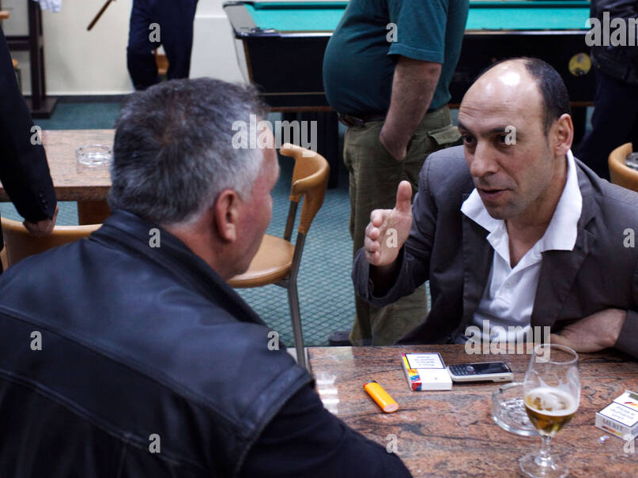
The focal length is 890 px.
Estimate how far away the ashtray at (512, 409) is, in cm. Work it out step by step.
Edge pixels: (509, 383), (525, 436)
True size parallel to the image plane ≈ 8.9 cm
Apparent size = sqrt((525 - 509)^2 + (436 - 383)^2) = 55 px
Distance from the camera = focal length * true size / apparent size = 890 * 8.9 / 55 = 144.0 cm
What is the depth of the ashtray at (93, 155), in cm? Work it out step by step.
Edge pixels: (75, 156), (111, 155)
True size parallel to the image plane ≈ 12.2 cm
Apparent size = sqrt((111 - 75)^2 + (156 - 155)^2) = 36 px
Distance from the camera = focal length * true size / apparent size = 890 * 12.2 / 36 = 301.6 cm
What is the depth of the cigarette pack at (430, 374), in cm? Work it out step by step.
Edge pixels: (405, 371), (449, 371)
True size parallel to the image plane ≈ 7.7 cm
Apparent size = 449 - 405 = 44 px
Distance from the camera = focal length * true size / apparent size = 890 * 7.7 / 44 = 155.8 cm
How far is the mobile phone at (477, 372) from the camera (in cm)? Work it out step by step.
Edge pixels: (450, 373), (512, 372)
True size parallel to the image plane ≈ 10.8 cm
Apparent size = sqrt((512 - 450)^2 + (373 - 372)^2) = 62 px
Distance from the camera = focal length * true size / apparent size = 890 * 10.8 / 62 = 155.0 cm
